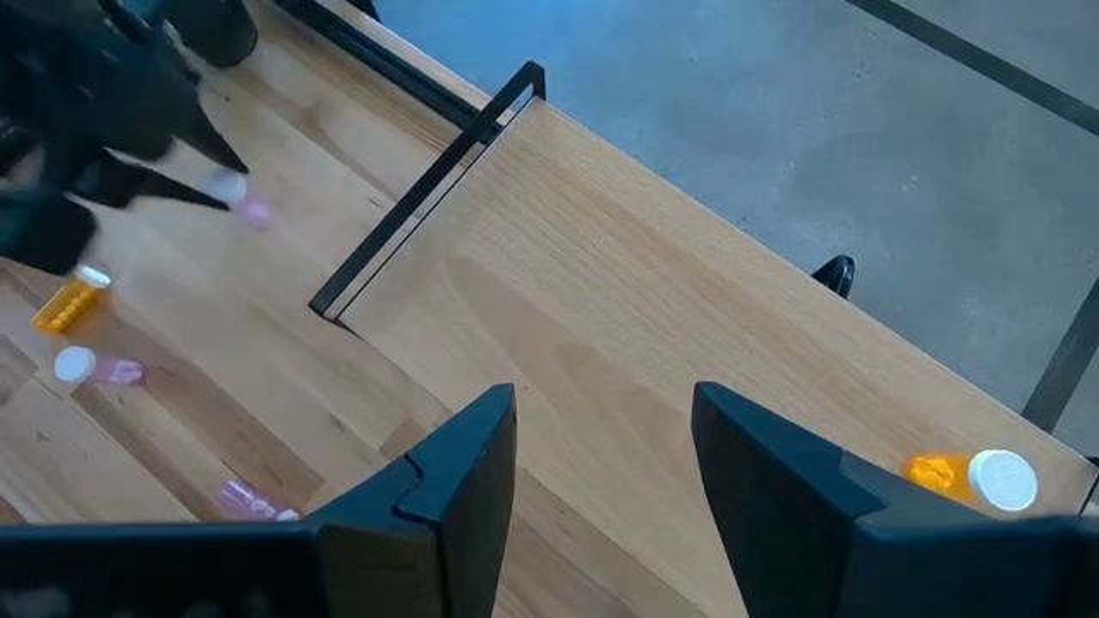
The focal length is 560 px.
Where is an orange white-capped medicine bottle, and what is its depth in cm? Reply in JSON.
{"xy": [989, 478], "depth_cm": 25.2}
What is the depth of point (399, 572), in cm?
4.5
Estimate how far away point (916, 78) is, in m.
1.517
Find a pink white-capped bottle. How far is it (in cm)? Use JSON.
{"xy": [81, 366], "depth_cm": 42.9}
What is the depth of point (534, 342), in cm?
33.6
